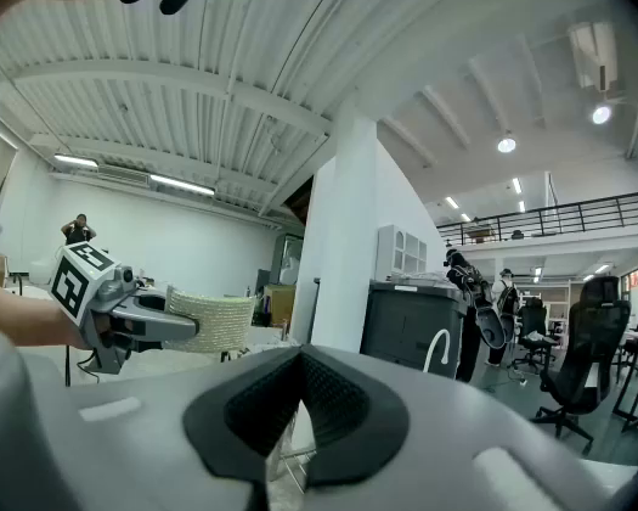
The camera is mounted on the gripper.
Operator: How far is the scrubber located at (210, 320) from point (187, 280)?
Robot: about 4.13 metres
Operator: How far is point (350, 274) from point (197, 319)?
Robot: about 0.92 metres
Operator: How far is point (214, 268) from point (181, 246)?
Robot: about 0.87 metres
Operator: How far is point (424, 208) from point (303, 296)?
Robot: about 2.84 metres
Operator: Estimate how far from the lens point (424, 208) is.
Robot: about 3.17 metres
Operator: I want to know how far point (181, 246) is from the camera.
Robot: about 3.32 metres
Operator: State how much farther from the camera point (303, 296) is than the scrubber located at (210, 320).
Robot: about 1.60 metres
